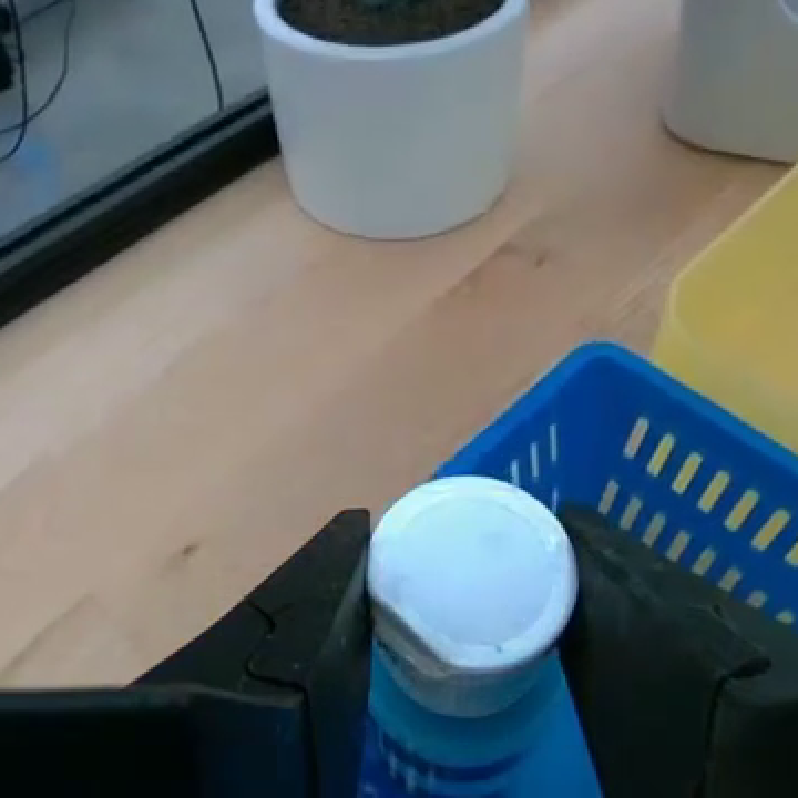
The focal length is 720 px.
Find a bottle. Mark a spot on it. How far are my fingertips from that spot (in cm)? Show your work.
Where the fingertips would meet: pixel (456, 533), depth ≈ 11.0 cm
Bottle: pixel (468, 546), depth ≈ 8.7 cm
Forward = object depth − fingertip depth = 8.7 − 11.0 = -2.3 cm
Right of the fingertips ≈ 0.0 cm
Down from the fingertips ≈ -0.2 cm
Total distance = √(forward² + right² + down²) = √((-2.3)² + 0.0² + (-0.2)²) = 2.3 cm
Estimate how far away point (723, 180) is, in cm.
28.5
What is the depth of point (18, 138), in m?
2.008
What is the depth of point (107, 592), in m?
0.199
